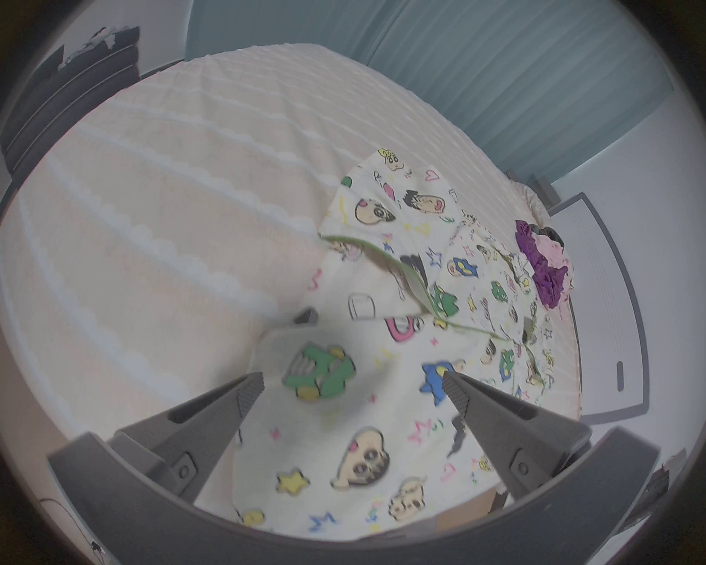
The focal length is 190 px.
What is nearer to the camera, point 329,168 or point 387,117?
point 329,168

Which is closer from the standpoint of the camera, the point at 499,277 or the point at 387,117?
the point at 499,277

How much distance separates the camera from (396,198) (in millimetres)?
237

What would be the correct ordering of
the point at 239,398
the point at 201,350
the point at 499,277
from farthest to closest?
the point at 499,277, the point at 201,350, the point at 239,398

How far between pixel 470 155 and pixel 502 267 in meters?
0.57

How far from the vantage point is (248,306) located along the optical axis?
122 mm

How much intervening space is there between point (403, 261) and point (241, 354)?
14.7cm

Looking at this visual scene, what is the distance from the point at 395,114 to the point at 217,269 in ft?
1.85

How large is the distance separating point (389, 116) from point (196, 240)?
0.50 metres

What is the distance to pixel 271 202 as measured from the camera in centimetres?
15.8

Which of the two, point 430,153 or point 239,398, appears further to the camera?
point 430,153

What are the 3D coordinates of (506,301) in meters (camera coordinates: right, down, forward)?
(0.279, 0.034, 0.285)

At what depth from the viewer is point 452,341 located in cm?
18.9

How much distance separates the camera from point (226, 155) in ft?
0.50

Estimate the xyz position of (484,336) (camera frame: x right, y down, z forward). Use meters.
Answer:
(0.177, 0.073, 0.218)

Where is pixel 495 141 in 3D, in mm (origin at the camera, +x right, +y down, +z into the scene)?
(1039, -1017, 972)

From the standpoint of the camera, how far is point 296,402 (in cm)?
11.2

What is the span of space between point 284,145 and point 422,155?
11.80 inches

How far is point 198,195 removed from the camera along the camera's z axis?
5.06 inches

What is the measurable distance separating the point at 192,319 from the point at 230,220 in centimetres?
8.3

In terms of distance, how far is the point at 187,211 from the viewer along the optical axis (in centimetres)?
12.0

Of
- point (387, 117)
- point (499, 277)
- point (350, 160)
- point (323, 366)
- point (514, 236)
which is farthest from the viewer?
point (514, 236)

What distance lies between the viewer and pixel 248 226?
141 mm
